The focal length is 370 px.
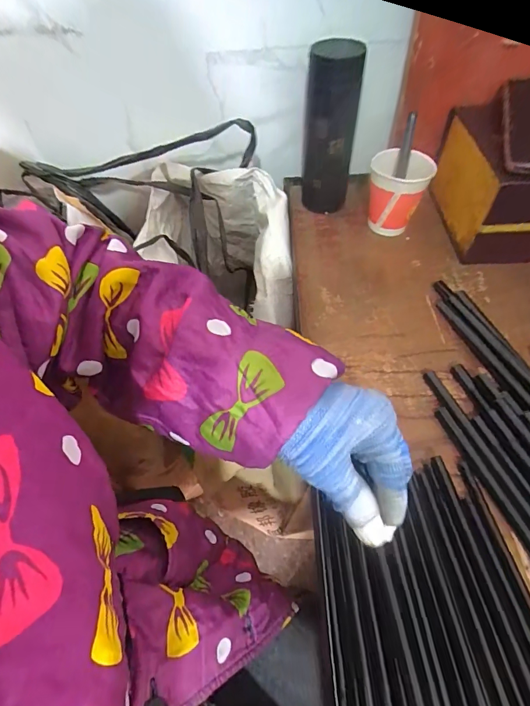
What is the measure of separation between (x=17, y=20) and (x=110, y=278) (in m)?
0.397

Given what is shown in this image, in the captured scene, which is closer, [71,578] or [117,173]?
[71,578]

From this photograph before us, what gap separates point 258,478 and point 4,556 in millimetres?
518

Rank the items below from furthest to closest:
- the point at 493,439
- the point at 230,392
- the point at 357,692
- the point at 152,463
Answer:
1. the point at 152,463
2. the point at 493,439
3. the point at 357,692
4. the point at 230,392

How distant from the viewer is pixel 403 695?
0.901 feet

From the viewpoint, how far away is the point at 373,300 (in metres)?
0.443

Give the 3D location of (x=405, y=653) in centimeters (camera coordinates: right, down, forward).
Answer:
(10.7, 22.9, 28.3)

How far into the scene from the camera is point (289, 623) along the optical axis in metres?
0.387

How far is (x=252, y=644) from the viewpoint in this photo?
1.117ft

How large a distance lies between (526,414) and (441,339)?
0.357 feet

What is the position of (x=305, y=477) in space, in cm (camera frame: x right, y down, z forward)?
(2.3, 7.1, 21.4)

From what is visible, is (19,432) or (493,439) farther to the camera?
(493,439)

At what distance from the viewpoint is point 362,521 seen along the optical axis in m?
0.218

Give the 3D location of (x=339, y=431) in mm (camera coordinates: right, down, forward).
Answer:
(42, 45, 212)

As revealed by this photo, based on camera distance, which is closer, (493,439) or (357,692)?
(357,692)

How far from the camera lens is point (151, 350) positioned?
24.8 cm

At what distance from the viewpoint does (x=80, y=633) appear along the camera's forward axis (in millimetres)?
163

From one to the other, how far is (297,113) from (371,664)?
0.623 metres

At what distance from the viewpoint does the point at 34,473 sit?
0.571 feet

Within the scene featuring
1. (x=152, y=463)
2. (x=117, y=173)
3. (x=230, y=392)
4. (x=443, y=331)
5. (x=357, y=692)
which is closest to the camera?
(x=230, y=392)

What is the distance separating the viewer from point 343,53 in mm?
400

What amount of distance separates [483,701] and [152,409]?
30.5 centimetres

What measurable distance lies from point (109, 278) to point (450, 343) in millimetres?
340
